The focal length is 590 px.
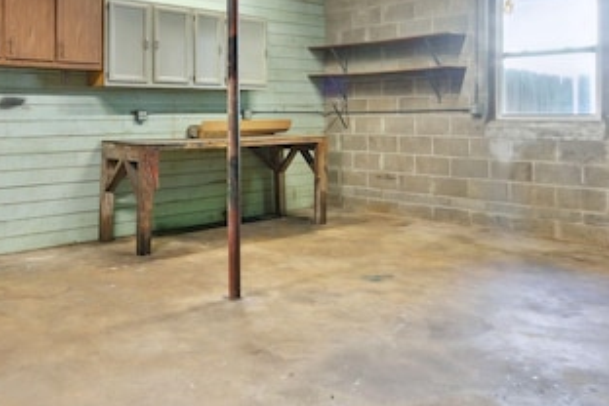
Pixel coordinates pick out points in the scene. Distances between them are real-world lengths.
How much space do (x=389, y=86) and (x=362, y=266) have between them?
9.21 feet

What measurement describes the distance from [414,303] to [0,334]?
7.97ft

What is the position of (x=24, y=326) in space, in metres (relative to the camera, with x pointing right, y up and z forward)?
(-1.57, -0.69, 3.22)

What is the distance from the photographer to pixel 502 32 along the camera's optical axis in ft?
20.0

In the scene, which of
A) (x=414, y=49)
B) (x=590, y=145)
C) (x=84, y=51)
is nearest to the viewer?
(x=84, y=51)

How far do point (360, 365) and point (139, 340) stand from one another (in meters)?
1.13

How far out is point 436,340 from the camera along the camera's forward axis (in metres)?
3.28

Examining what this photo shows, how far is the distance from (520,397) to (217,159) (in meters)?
4.14

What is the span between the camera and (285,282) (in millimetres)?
4249

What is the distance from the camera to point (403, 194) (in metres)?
6.87

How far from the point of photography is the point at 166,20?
5.36 m

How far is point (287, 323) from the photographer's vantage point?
3.45 meters

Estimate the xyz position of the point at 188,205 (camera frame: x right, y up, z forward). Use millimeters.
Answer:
(-1224, -22, 6063)

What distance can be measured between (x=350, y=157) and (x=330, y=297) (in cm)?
354

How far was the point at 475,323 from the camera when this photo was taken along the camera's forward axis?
358 centimetres

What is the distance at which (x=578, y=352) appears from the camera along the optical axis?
3256mm

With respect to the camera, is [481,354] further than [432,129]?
No

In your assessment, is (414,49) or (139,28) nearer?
(139,28)

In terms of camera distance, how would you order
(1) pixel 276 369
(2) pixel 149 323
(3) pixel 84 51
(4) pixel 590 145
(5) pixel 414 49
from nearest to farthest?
(1) pixel 276 369 < (2) pixel 149 323 < (3) pixel 84 51 < (4) pixel 590 145 < (5) pixel 414 49

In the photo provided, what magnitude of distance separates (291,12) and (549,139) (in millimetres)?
3120

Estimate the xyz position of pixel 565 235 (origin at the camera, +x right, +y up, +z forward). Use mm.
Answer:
(2333, -253, 5830)

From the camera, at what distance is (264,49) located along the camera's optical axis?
636 cm
